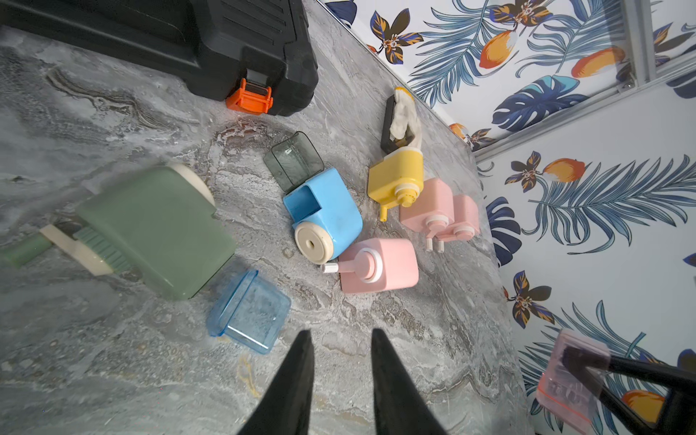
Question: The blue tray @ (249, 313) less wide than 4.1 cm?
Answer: No

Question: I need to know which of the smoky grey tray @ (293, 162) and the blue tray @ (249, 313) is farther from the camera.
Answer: smoky grey tray

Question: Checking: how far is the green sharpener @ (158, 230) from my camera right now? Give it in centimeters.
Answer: 15.7

